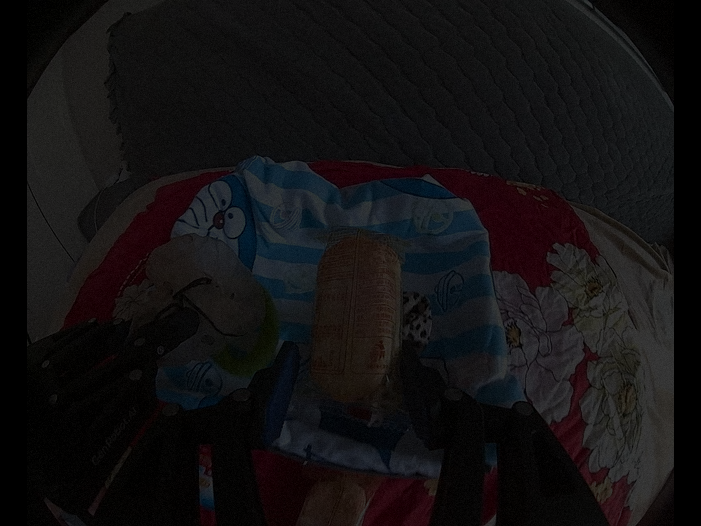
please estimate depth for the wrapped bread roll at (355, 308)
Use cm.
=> 10.6 cm.
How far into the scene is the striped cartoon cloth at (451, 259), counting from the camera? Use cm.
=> 21.8 cm.
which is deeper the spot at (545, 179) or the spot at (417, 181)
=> The spot at (545, 179).
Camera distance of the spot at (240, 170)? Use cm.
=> 23.3 cm.
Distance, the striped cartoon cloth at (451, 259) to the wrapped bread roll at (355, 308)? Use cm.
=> 15.0 cm.
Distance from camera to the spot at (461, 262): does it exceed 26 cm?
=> No.
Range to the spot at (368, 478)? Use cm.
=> 12.9 cm.
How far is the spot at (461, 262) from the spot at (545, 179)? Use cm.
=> 43.3 cm.
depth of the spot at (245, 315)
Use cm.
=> 14.3 cm.
